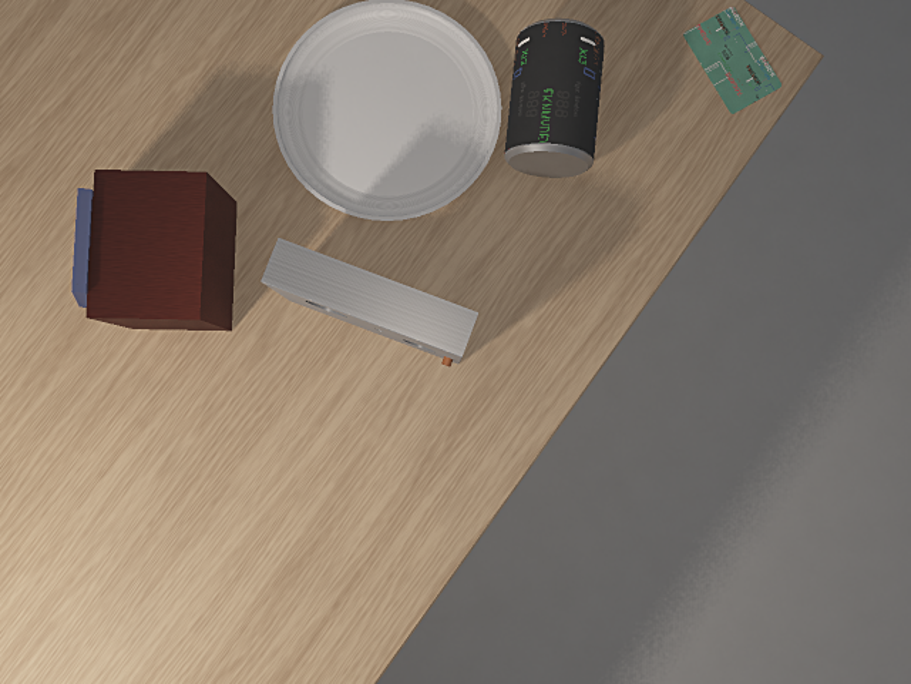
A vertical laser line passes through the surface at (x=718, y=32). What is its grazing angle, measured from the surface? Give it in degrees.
90 deg
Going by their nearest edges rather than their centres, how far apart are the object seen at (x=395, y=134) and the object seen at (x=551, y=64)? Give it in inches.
0.4 in
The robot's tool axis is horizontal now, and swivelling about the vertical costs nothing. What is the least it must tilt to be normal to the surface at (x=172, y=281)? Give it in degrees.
90 deg
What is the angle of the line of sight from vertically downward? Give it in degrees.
5 deg
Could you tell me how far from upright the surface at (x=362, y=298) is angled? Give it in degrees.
90 deg
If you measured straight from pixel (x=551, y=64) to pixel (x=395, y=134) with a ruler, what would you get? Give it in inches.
5.9 in
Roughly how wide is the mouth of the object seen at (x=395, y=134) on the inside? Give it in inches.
7.5 in
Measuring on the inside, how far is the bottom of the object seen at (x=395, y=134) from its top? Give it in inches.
0.4 in
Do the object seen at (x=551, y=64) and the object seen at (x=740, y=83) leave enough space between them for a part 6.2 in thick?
Nope
